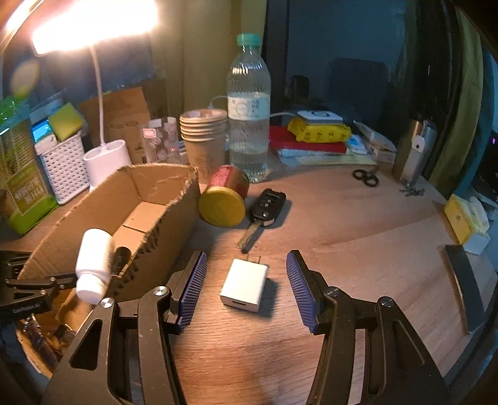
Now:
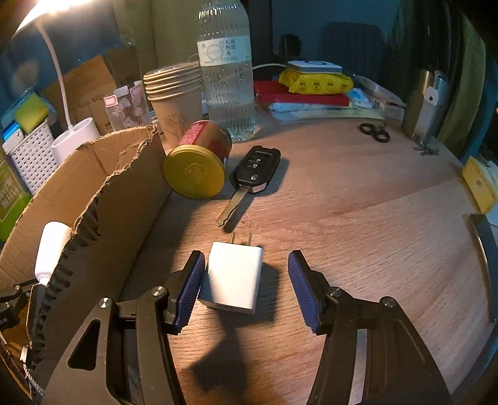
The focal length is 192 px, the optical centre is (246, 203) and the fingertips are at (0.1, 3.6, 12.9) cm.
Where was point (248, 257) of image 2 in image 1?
[257, 272]
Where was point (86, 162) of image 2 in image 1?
[123, 182]
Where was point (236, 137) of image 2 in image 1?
[250, 179]
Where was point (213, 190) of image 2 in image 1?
[234, 221]
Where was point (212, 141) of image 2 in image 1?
[237, 185]
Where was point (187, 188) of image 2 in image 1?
[214, 218]
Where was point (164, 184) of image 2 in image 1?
[197, 214]
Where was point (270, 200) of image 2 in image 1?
[276, 232]
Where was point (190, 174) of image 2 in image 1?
[218, 208]
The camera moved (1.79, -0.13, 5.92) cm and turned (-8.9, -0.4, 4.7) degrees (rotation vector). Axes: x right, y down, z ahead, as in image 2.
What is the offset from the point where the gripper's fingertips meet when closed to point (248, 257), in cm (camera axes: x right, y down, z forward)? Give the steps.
In image 1: (257, 272)
Lens distortion: too large to triangulate
Estimated depth: about 11.0 cm
Right of the camera = (x - centre x) * depth / focal length = (248 - 246) * 11.0 / 192 = 0.1 cm
Down from the camera = (y - centre y) * depth / focal length = (257 - 203) * 11.0 / 192 = 3.1 cm
From the fingertips = (right, down, depth) - fingertips = (0.1, 3.1, 11.0) - (0.1, 3.6, 12.9) = (0.0, -0.5, -1.9) cm
Between the fingers? yes
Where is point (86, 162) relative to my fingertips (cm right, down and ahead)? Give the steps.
In image 1: (123, 182)
Lens distortion: too large to triangulate
Estimated depth: about 16.8 cm
Right of the camera: about -19.3 cm
Down from the camera: about -5.0 cm
From the fingertips = (right, down, depth) - fingertips = (-19.3, -5.0, 16.8) - (0.1, 3.6, 12.9) = (-19.4, -8.6, 3.9) cm
Between the fingers? no
